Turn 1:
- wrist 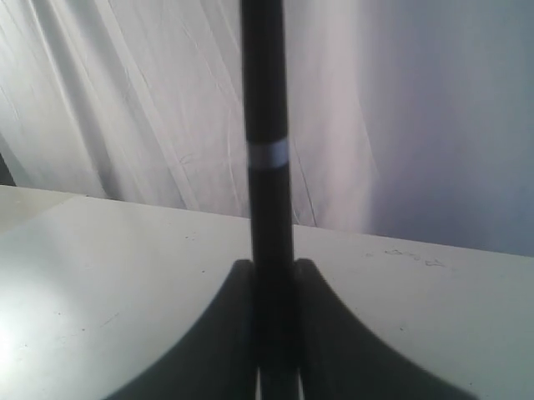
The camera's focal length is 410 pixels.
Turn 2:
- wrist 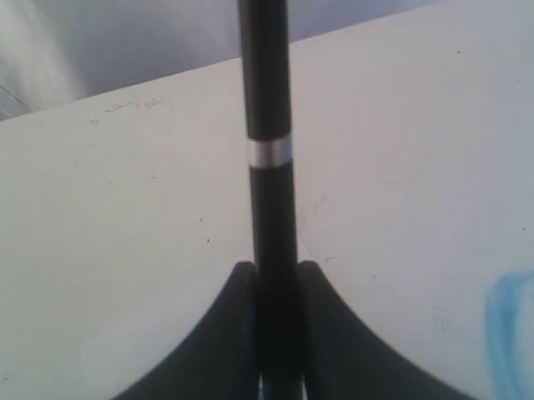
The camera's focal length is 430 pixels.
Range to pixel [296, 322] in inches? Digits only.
4.0
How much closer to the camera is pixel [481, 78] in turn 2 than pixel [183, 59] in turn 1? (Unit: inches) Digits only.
16.8
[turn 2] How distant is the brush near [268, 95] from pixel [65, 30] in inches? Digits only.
20.9
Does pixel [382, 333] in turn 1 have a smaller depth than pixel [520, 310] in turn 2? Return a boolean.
false
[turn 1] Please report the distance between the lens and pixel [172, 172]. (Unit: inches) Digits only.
41.6
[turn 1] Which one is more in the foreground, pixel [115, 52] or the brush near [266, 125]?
brush near [266, 125]
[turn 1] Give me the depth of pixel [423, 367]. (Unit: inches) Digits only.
13.0
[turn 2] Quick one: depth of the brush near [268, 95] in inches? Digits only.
3.4
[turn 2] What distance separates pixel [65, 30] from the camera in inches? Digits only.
20.5
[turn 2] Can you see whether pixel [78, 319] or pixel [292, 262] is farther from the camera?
pixel [78, 319]
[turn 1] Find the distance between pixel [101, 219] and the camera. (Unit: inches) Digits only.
38.1
